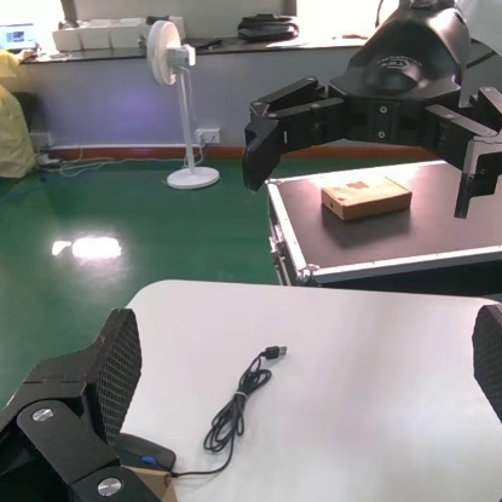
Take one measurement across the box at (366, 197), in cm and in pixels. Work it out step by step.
True size ~ 27.4 cm
Edge pixels: (324, 205), (409, 190)
Size in the image = sqrt((409 - 324)**2 + (205 - 190)**2) = 86 px
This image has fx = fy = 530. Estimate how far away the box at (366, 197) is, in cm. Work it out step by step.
Depth = focal length * true size / size in the image = 530 * 27.4 / 86 = 168.9 cm
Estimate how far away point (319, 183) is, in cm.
188.4
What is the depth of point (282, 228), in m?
1.61
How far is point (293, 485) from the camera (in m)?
0.54
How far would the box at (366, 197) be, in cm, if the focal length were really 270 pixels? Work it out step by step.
Depth = focal length * true size / size in the image = 270 * 27.4 / 86 = 86.0 cm
